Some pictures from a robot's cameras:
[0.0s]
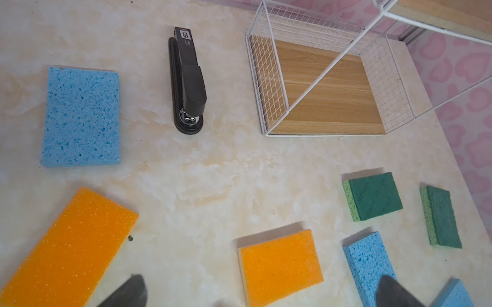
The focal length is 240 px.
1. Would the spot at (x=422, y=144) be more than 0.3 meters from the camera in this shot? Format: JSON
{"value": true}
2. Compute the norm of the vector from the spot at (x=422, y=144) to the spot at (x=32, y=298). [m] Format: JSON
{"value_m": 0.73}
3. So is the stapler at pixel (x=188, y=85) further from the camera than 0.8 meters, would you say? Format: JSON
{"value": false}
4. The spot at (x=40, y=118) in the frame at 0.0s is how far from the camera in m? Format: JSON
{"value_m": 0.30}
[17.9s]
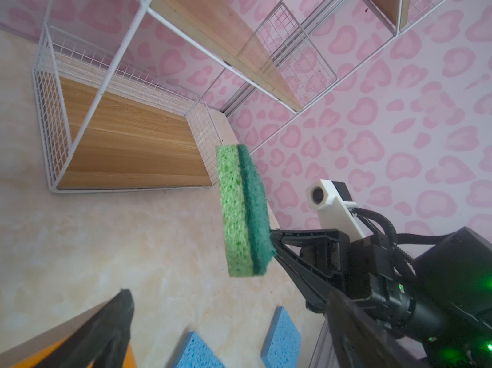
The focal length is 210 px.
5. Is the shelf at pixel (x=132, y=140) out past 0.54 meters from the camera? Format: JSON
{"value": false}
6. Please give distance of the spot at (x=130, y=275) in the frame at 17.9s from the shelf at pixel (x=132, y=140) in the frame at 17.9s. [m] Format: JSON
{"value_m": 0.22}
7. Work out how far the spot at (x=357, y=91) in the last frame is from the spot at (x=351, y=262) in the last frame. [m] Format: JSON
{"value_m": 0.55}
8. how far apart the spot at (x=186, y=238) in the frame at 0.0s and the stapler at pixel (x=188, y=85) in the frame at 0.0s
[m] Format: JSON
{"value_m": 0.18}
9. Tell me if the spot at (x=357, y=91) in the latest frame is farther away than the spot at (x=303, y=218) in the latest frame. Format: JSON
{"value": false}
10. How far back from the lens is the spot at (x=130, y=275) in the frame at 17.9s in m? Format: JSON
{"value_m": 0.27}
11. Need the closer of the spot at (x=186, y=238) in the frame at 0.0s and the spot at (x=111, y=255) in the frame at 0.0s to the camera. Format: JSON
{"value": "spot at (x=111, y=255) in the frame at 0.0s"}
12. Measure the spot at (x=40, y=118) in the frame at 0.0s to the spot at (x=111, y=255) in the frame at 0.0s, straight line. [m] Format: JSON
{"value_m": 0.18}
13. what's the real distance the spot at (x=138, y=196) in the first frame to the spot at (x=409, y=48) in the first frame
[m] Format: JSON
{"value_m": 0.87}
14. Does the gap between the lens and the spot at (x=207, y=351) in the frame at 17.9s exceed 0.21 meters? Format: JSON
{"value": true}
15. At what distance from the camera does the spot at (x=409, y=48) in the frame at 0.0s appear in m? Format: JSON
{"value_m": 0.73}
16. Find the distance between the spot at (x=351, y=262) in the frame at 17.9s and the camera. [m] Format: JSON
{"value_m": 0.21}
